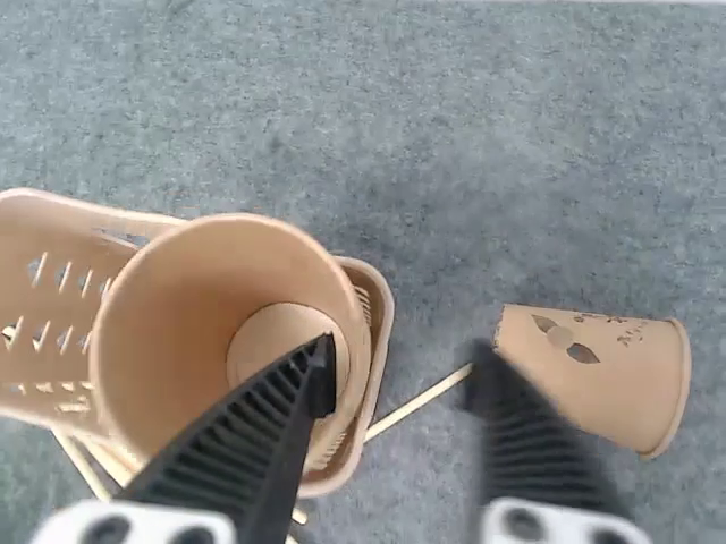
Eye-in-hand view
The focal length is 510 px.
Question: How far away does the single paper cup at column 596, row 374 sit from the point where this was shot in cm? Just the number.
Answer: 25.4

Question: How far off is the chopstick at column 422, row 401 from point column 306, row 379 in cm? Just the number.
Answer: 21.7

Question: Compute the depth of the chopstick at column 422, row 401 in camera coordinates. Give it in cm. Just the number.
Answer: 31.6

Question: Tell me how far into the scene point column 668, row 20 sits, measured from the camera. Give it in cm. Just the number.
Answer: 35.7

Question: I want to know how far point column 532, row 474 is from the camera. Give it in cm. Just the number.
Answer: 8.7

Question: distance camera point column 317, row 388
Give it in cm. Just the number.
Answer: 11.8

